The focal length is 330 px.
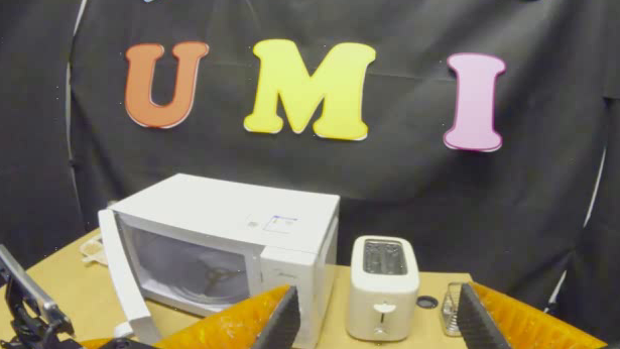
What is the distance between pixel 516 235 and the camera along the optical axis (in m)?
0.83

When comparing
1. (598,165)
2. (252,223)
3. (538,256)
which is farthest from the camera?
(538,256)

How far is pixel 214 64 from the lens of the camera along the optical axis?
0.92m

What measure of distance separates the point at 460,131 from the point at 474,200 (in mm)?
235

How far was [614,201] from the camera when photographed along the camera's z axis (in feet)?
2.06

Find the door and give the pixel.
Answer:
(122, 288)

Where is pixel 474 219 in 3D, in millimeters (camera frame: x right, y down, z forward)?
(482, 157, 858)

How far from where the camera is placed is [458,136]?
2.696ft

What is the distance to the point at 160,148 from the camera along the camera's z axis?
1.00m

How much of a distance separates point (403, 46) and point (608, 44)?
0.70m

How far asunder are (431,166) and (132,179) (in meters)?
1.01

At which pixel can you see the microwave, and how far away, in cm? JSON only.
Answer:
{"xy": [285, 229], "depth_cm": 53.0}

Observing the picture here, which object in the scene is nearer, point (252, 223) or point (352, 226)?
point (252, 223)

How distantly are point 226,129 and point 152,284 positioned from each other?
55.2 centimetres

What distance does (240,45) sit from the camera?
0.90 metres

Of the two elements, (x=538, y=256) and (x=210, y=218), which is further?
(x=538, y=256)

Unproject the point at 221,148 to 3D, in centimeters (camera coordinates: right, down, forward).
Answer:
(-27.7, -8.7, 97.1)

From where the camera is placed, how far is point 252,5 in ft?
2.84

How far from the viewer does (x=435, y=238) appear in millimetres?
896
